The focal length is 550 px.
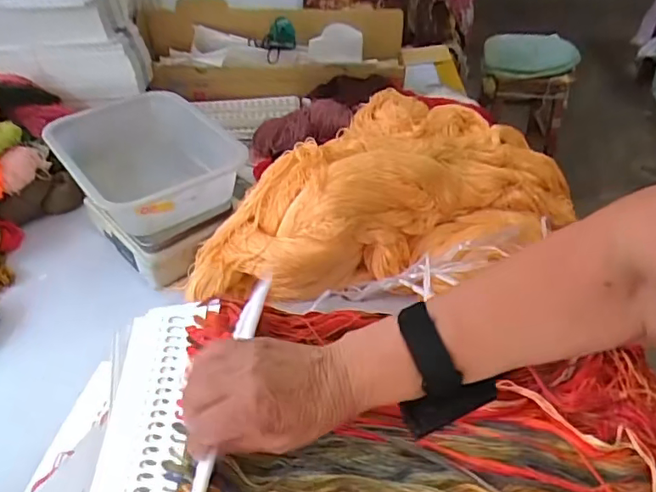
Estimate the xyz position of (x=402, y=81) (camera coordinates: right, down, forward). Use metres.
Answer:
(0.159, -0.351, 1.161)

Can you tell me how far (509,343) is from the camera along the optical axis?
1.168ft

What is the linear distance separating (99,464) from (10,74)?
0.78 metres

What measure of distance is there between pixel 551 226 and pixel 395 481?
0.47 metres

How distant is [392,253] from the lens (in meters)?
0.66

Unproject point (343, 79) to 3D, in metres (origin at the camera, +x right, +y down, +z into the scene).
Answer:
(0.031, -0.334, 1.096)

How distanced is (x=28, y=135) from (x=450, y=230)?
0.69m

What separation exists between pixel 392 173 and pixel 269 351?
13.42 inches

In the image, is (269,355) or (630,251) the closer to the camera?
(630,251)

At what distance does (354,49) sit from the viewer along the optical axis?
1067mm

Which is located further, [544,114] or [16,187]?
[544,114]

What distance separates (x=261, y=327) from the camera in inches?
21.26

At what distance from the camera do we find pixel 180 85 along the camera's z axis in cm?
109.1

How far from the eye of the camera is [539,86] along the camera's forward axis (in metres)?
2.01

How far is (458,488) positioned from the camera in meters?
0.41

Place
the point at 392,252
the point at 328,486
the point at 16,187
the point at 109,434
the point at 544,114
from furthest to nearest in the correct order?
the point at 544,114 > the point at 16,187 > the point at 392,252 > the point at 109,434 > the point at 328,486

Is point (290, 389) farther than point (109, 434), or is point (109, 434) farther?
point (109, 434)

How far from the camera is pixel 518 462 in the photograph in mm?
417

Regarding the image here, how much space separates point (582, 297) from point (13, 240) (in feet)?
2.52

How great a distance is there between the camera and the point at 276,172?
2.226 ft

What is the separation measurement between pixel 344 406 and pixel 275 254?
30.1 centimetres

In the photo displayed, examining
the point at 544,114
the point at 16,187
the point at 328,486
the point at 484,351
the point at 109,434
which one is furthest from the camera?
the point at 544,114

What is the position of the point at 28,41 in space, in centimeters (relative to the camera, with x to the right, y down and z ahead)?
(-51.5, -35.3, 94.1)
